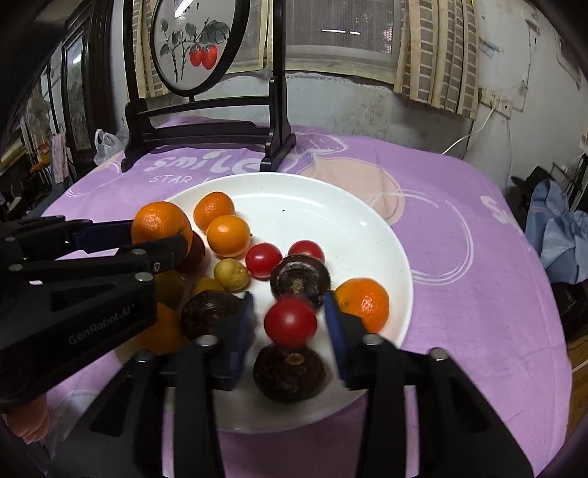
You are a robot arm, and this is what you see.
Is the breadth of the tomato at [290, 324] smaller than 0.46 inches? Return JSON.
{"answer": false}

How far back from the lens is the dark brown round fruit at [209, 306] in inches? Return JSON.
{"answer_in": 5.0}

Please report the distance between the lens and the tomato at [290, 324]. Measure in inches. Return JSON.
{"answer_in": 4.0}

